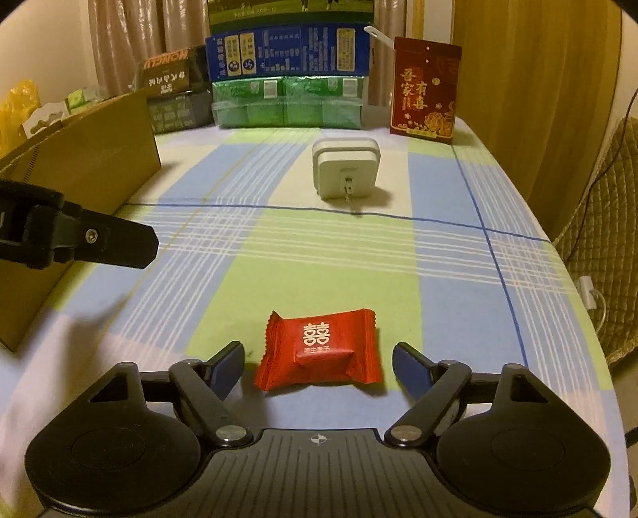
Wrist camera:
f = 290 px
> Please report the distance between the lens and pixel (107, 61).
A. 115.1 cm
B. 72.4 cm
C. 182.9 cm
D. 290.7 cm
A
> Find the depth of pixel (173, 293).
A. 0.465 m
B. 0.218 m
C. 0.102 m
B
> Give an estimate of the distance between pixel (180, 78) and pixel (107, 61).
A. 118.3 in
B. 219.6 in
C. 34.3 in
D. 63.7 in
D
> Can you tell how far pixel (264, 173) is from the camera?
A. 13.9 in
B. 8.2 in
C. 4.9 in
A
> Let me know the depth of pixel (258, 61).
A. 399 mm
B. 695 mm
A
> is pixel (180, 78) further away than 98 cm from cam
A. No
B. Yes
A
